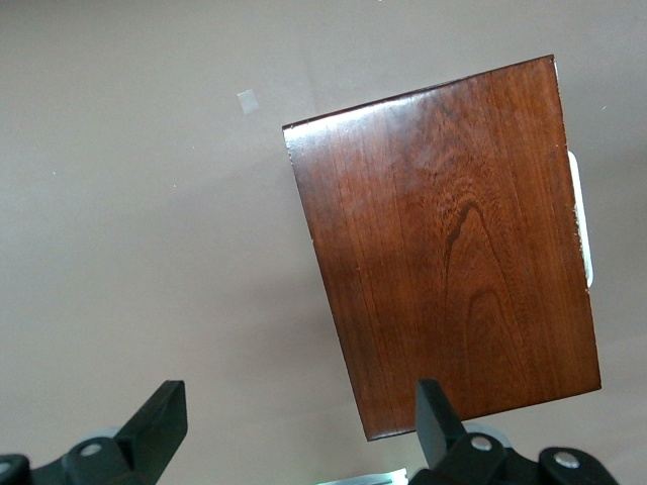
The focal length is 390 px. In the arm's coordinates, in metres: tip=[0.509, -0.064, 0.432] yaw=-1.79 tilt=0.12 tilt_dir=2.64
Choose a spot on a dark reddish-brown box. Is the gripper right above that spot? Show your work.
Dark reddish-brown box: pixel (455, 244)
Going straight down, the gripper lands at: (324, 261)
Gap right in the image ~ 0.129 m
Gap up in the image ~ 0.015 m
Image right, in the arm's axes = (cos(yaw), sin(yaw)) = (cos(-1.79), sin(-1.79)) = (-0.217, -0.976)
Image up, in the arm's axes = (-sin(yaw), cos(yaw)) = (0.976, -0.217)
Move = gap right * image right + gap up * image up = 0.129 * (-0.217, -0.976) + 0.015 * (0.976, -0.217) = (-0.013, -0.129) m
Target = tip + move = (0.509, -0.064) + (-0.013, -0.129) = (0.496, -0.193) m
Length of the move = sqrt((-0.013)**2 + (-0.129)**2) = 0.130 m
Lined up (within 0.02 m)? 0.130 >= 0.02, so no
